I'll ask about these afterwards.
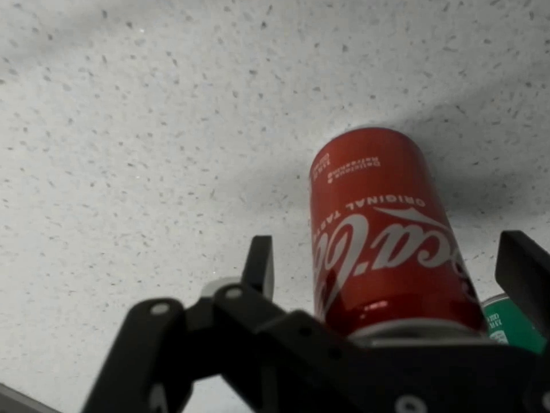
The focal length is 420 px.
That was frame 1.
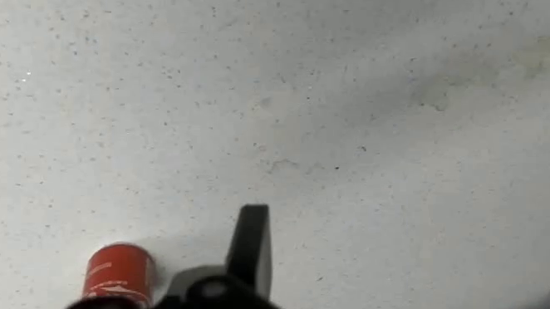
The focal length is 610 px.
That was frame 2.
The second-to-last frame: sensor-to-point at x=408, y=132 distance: 19.1 cm.
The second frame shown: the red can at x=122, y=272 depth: 50.7 cm.
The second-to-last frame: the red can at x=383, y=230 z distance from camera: 13.9 cm.
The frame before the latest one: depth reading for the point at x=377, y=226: 14.0 cm.
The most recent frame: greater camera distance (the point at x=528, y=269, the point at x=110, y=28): The point at x=528, y=269.
